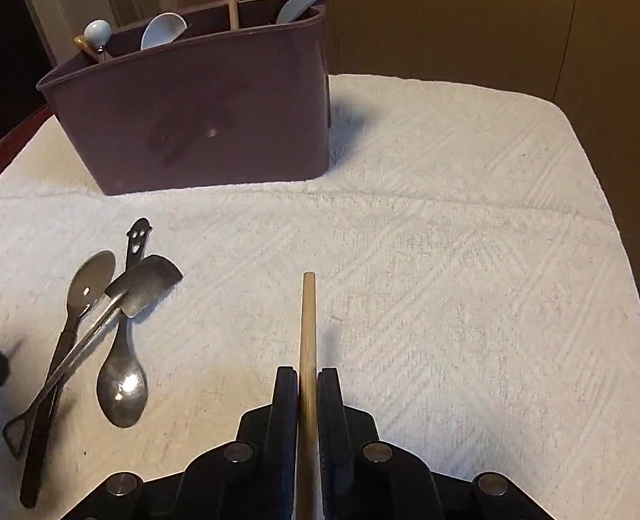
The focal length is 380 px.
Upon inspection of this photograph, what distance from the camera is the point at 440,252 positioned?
19.8 centimetres

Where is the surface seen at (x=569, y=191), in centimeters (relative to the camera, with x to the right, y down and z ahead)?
(17.5, -5.0, 22.1)

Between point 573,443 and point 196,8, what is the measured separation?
0.342m

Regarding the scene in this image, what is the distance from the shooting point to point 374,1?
1.891 ft

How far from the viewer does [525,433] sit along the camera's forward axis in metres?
0.136

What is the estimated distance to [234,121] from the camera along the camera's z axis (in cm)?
20.6

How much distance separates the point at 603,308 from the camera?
167 millimetres

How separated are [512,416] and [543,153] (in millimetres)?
201

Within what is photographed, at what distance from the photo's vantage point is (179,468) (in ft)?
0.456

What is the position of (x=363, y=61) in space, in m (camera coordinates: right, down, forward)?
(0.092, -0.408, 0.696)

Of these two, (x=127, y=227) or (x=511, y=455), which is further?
(x=127, y=227)

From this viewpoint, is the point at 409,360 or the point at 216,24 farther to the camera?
the point at 216,24

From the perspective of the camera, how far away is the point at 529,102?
0.291 meters

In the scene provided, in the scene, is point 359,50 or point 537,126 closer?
point 537,126

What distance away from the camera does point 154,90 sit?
186mm

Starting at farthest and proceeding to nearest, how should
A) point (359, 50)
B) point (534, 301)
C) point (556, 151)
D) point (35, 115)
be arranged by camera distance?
point (35, 115)
point (359, 50)
point (556, 151)
point (534, 301)

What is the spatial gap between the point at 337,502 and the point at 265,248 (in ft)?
0.522

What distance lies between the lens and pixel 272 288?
0.193 meters

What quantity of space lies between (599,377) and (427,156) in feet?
0.580

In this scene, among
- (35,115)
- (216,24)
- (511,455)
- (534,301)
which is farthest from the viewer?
(35,115)

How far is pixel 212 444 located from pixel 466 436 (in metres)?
0.110

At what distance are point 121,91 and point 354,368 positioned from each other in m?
0.199

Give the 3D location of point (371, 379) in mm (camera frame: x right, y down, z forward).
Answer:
(23, 52, 160)
